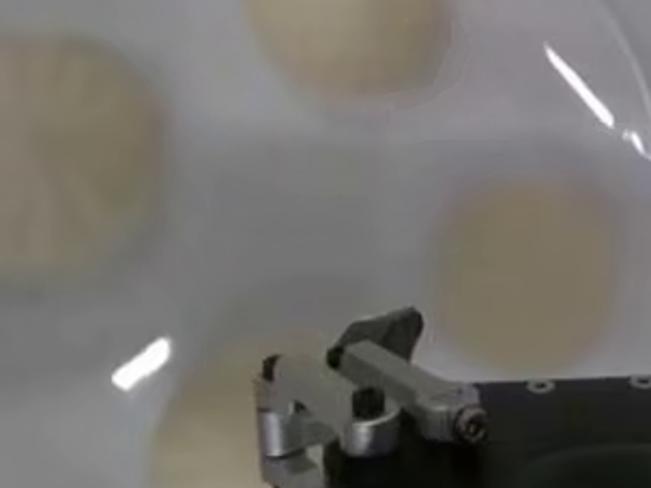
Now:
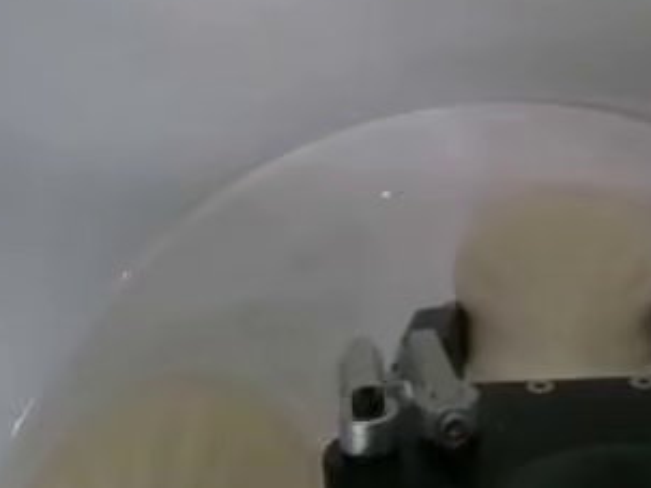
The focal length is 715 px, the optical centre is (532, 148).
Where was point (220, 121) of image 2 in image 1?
out of view
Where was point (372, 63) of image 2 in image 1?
out of view
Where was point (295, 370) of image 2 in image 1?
[128, 39]
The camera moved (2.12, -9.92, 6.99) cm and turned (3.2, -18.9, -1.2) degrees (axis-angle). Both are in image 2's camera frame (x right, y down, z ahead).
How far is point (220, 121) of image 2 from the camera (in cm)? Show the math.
Same point in image 1: out of view, so can't triangulate
Estimated depth ≈ 25.0 cm
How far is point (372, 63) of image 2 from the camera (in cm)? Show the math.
Same point in image 1: out of view, so can't triangulate
Estimated depth ≈ 25.7 cm
